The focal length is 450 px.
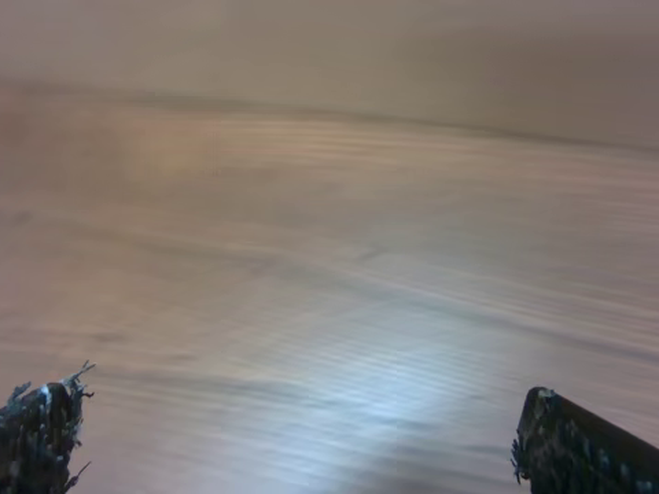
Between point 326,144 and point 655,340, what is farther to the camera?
point 326,144

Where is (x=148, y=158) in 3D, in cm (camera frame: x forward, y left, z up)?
(45.0, 18.7, 9.2)

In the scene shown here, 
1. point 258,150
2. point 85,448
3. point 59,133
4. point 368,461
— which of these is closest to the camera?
point 368,461

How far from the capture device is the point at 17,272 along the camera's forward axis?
415mm

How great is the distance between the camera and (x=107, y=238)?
41.8 centimetres

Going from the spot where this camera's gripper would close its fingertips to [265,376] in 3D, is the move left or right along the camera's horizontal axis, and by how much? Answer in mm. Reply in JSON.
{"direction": "left", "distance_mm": 45}

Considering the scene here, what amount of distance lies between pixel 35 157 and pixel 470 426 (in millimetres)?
505

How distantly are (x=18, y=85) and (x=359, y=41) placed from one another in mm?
439

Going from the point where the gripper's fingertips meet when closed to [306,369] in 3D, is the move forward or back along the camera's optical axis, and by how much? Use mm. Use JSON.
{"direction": "forward", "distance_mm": 252}

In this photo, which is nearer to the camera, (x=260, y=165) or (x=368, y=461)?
(x=368, y=461)

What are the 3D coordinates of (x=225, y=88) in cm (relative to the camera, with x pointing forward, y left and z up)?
(44.2, 10.5, 16.0)

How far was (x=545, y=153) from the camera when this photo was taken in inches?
15.57

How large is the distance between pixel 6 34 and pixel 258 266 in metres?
0.380

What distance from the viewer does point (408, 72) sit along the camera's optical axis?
372 millimetres

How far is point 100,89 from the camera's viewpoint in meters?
0.494

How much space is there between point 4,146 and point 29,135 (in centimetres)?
3.1

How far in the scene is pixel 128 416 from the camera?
13.68 inches

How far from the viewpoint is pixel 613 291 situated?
343 millimetres

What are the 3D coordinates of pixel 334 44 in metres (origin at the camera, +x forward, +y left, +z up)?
(0.365, -0.004, 0.166)

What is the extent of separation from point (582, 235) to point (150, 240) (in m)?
0.372

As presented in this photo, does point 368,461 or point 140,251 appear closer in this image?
point 368,461

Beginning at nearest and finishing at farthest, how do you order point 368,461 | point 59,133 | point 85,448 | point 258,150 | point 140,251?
point 368,461 → point 85,448 → point 140,251 → point 258,150 → point 59,133

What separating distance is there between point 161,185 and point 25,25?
21.8 cm

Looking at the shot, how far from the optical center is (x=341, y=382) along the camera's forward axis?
1.114 feet

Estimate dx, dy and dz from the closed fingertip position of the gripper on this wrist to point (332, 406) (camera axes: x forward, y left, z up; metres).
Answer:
(0.238, -0.008, -0.085)

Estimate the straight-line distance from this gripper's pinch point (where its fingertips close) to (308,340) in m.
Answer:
0.264

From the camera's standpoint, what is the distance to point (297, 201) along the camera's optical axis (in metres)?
0.408
